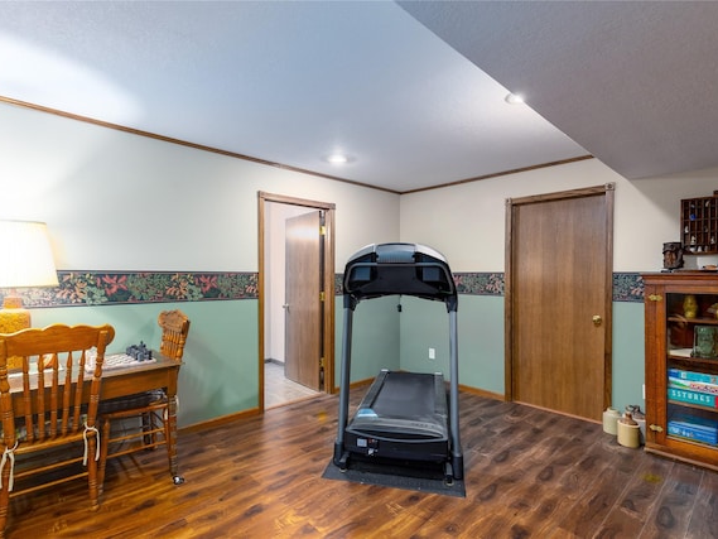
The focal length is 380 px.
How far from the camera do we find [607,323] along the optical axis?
3.32 m

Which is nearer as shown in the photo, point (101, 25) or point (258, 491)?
point (101, 25)

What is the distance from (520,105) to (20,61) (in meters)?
2.72

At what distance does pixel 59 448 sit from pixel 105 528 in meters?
0.95

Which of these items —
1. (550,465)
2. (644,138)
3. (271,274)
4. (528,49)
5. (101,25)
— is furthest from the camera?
(271,274)

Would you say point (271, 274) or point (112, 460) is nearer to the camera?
point (112, 460)

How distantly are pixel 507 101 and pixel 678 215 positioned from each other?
1832 mm

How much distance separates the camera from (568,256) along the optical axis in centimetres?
359

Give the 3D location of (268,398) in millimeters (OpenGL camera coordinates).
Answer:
(-941, -1330, -3949)

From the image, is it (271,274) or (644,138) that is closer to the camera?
(644,138)

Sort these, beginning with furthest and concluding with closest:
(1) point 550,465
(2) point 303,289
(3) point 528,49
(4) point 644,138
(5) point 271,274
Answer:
(5) point 271,274 > (2) point 303,289 > (1) point 550,465 > (4) point 644,138 > (3) point 528,49

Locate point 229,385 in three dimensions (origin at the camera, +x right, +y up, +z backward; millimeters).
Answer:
(-1133, -1009, -3315)

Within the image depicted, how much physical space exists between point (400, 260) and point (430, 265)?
20cm

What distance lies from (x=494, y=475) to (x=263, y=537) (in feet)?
4.87

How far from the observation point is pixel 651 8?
1.14 m

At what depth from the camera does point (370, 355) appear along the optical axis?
4.55 m

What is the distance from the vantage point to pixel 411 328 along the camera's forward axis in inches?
188

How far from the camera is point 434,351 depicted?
14.9 feet

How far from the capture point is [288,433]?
10.2ft

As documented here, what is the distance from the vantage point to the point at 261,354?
354 cm

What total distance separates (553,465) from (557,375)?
1205 millimetres

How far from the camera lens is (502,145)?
3.13 metres

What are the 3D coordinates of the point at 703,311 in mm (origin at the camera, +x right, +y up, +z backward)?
(2448, -296, -2795)
